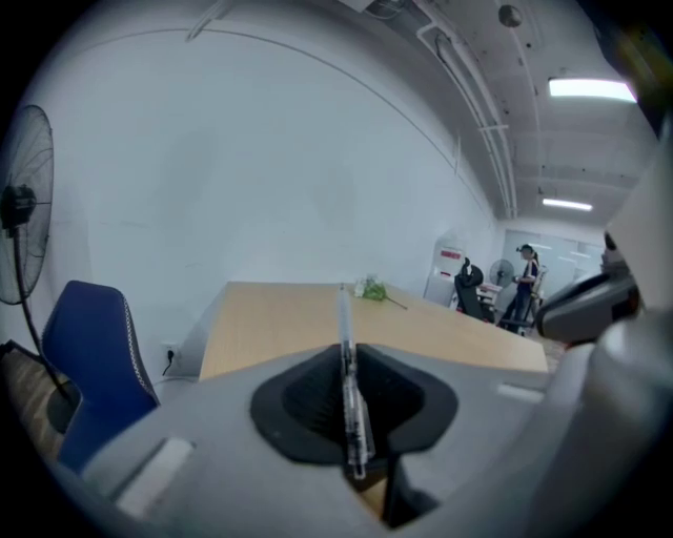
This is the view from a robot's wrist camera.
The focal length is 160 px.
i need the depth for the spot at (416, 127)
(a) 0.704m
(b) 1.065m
b
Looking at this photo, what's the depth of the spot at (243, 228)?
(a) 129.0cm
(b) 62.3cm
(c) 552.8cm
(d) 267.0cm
b
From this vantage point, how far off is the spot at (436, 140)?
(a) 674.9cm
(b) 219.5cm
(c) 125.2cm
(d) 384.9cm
c
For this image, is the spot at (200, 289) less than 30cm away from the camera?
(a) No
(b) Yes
a
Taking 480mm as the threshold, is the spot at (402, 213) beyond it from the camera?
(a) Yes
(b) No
a
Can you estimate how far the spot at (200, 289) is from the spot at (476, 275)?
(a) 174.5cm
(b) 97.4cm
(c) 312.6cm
a
